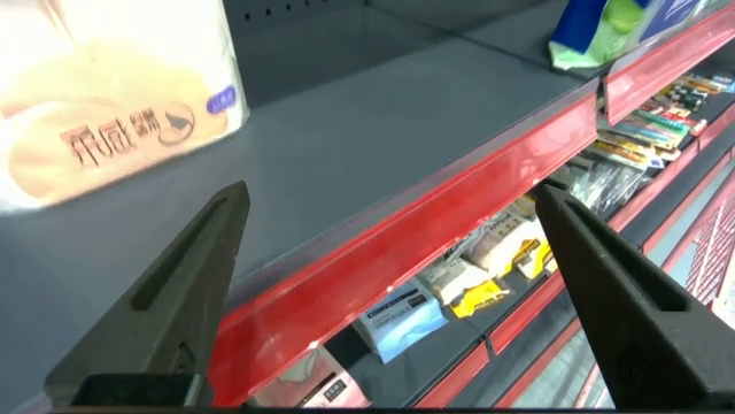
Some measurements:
### Does the surface at (x=405, y=158) fall at a range of less than 10 centimetres from the camera? (Y/N)
N

### What's the camera's distance to the surface at (x=494, y=138), in cm?
24.5

### Guess how far the surface at (x=454, y=266) is from the lens. Give it in cm.
61.8

### Do you think the surface at (x=644, y=228) or the surface at (x=371, y=122) is closer to the camera?
surface at (x=371, y=122)

